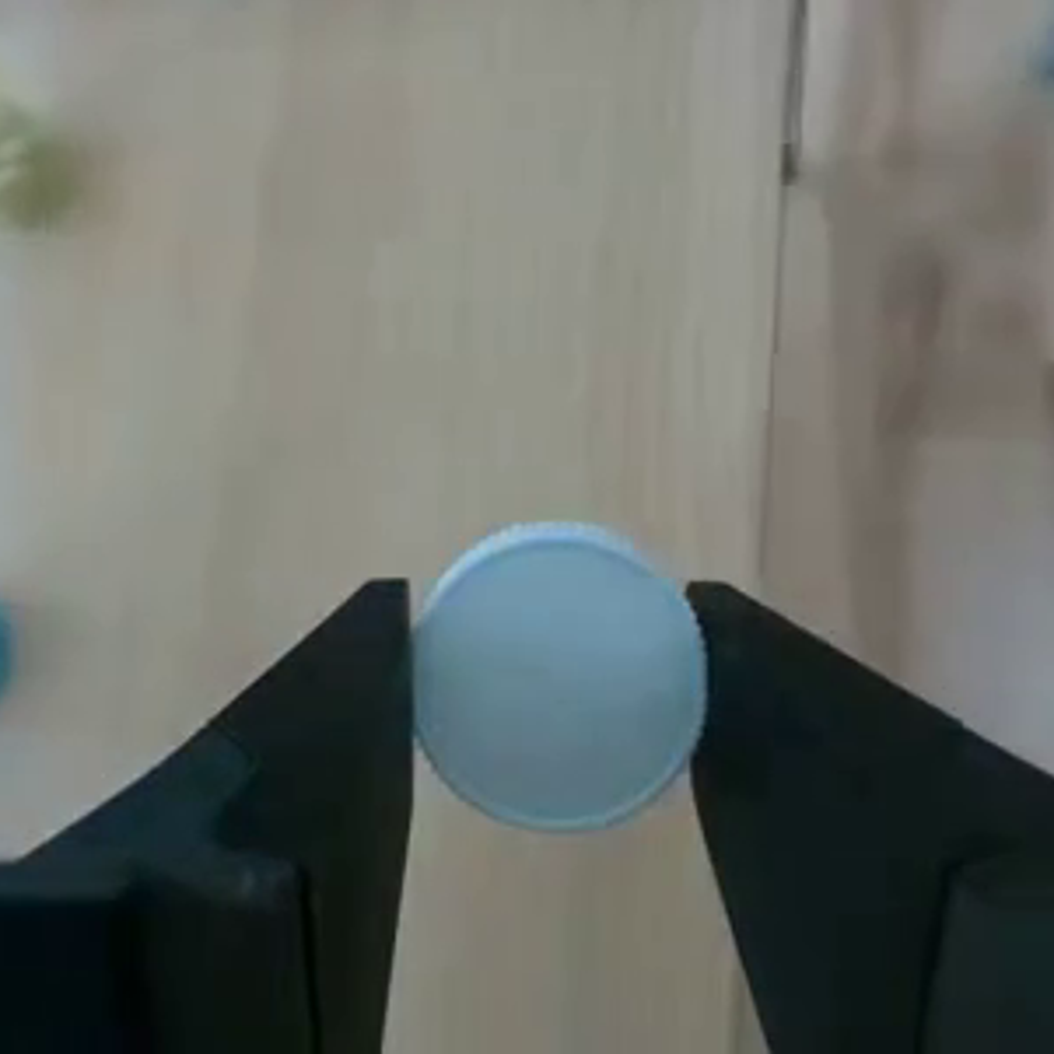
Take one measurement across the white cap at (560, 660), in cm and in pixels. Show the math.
Actual span ≈ 2.6 cm
Opposite edges: (560, 527), (560, 828)
Span in pixels = 828 - 527 = 301 px
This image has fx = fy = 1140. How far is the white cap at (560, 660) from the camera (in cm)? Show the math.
Depth = focal length × actual span / span in pixels = 1140 × 2.6 / 301 = 9.8 cm
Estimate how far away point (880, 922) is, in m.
0.067
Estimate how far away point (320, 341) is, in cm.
20.1
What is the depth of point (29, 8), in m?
0.236
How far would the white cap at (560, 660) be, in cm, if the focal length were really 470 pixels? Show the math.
Depth = focal length × actual span / span in pixels = 470 × 2.6 / 301 = 4.1 cm
